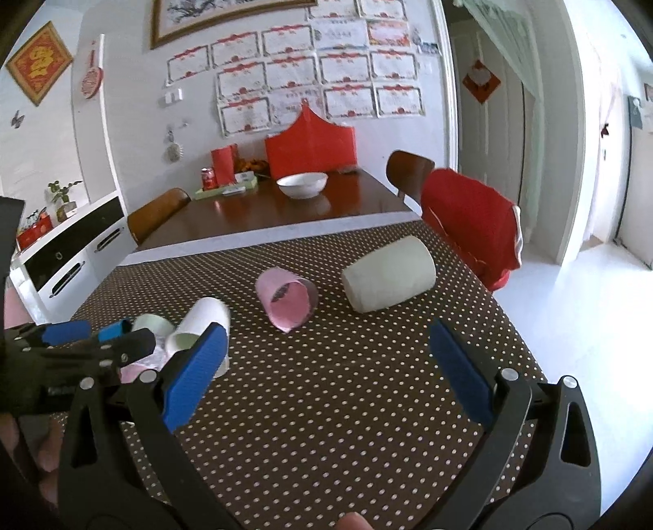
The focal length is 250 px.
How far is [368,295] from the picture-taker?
28.8 cm

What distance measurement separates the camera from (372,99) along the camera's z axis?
1.15 m

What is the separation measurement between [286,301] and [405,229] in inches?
12.86

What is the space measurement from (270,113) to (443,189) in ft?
3.17

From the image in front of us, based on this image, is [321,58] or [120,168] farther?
[120,168]

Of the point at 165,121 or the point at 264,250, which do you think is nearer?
the point at 264,250

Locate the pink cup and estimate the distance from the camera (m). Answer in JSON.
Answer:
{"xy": [288, 300], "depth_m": 0.305}

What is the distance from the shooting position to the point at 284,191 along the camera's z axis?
80.4 centimetres

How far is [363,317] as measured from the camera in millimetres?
316

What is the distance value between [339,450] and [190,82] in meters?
1.57

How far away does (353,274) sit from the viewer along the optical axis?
30.0cm

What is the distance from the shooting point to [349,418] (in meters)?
0.20

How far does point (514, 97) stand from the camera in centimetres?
131.2

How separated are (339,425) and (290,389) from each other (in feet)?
0.22

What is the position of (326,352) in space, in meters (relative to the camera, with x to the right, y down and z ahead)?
(-0.001, 0.116, 0.274)

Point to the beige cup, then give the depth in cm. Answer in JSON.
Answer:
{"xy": [388, 275], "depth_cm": 29.1}

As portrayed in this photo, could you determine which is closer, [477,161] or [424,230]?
[424,230]

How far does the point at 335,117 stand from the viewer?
3.905 feet

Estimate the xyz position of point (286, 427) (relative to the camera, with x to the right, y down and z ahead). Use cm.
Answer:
(-3.9, 16.7, 19.4)
